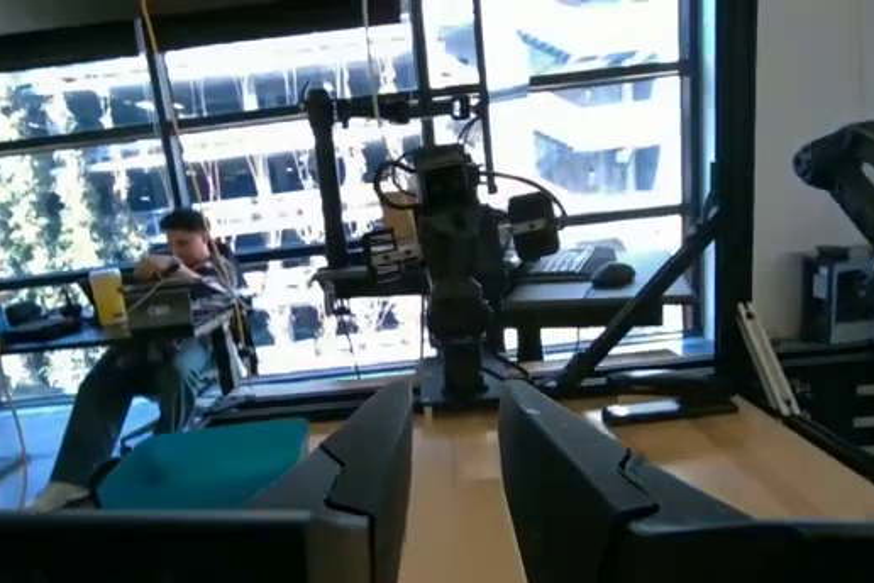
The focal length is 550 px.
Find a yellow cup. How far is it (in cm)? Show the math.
Position in the image: (105, 278)
Edge pixels: (104, 270), (111, 324)
Size in the image = sqrt((111 - 104)**2 + (324 - 270)**2) = 54 px
Real size ~ 21.3 cm
Depth = focal length * real size / size in the image = 550 * 21.3 / 54 = 216.9 cm
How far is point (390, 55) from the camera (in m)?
3.233
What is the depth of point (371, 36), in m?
3.224
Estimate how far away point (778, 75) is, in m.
2.986
